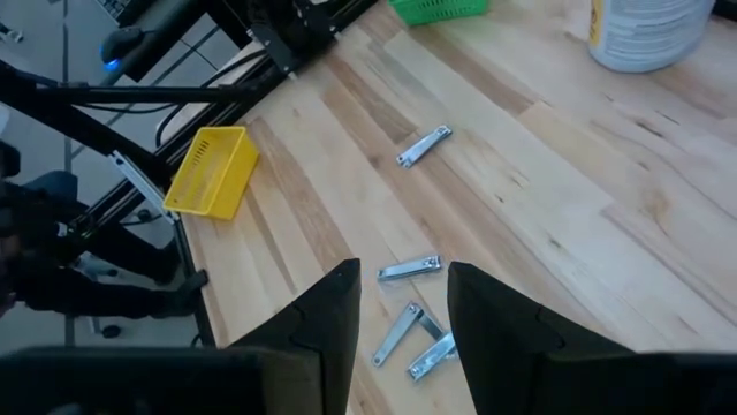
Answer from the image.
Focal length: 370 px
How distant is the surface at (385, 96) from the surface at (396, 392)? Close to 40.4 centimetres.
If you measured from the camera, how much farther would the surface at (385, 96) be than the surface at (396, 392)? The surface at (385, 96) sits 17.7 centimetres further back.
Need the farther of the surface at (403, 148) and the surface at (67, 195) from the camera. The surface at (67, 195) is farther.
